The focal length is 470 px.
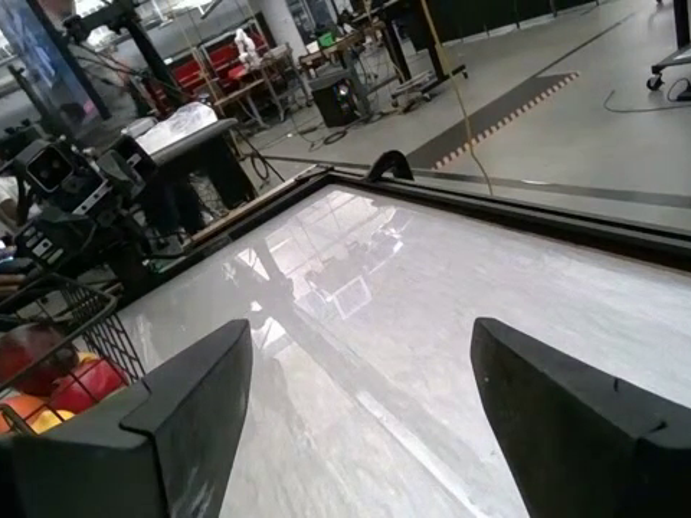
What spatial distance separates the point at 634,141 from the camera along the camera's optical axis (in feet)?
7.478

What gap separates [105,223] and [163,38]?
4.968m

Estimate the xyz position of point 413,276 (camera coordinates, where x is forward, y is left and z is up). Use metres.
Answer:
(0.453, -0.065, -0.017)

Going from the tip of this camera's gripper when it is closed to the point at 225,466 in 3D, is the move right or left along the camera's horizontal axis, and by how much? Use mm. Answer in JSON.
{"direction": "left", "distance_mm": 27}

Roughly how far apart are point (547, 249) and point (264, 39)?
5.501m

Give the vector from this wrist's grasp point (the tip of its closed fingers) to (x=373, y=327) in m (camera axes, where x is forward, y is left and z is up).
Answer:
(0.301, -0.020, -0.041)

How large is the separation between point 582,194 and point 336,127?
138.92 inches

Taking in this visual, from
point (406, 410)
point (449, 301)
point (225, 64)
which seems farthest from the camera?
point (225, 64)

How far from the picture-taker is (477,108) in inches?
147.14

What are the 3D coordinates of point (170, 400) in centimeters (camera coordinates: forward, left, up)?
(6.6, 2.5, -2.1)

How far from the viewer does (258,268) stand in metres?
0.634

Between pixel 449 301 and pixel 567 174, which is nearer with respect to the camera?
pixel 449 301

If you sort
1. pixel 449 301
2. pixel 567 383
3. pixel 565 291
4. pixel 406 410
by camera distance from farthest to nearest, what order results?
pixel 449 301 → pixel 565 291 → pixel 406 410 → pixel 567 383

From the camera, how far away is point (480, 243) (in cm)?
45.4

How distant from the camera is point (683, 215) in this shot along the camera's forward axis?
169.6cm

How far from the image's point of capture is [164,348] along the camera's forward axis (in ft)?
1.784

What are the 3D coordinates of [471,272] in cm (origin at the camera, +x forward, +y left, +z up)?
(42.1, -11.1, -1.2)

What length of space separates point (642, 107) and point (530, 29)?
3261 mm

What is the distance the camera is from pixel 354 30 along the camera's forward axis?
4751mm

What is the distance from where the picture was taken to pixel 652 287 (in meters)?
0.318

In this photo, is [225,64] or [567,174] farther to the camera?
[225,64]

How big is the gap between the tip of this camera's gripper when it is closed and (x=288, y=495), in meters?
0.226

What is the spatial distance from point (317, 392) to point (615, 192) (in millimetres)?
2024

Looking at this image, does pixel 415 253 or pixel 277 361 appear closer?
pixel 277 361

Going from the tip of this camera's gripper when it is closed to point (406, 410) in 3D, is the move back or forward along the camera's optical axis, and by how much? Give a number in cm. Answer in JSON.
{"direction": "forward", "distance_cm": 20.2}

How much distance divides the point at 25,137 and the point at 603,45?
14.030 ft

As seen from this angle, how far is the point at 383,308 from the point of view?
0.429m
